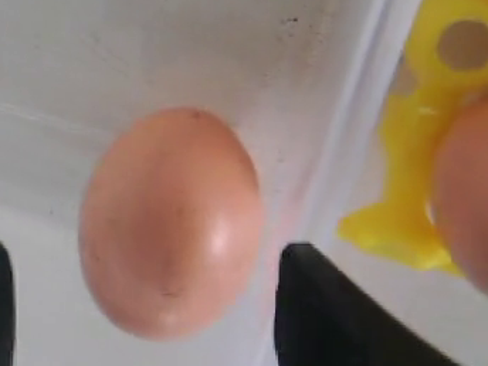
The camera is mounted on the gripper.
[request] How far from the tips of my gripper is the yellow tray at (410,149) (centimeters)?
[reply] Approximately 5.8 centimetres.
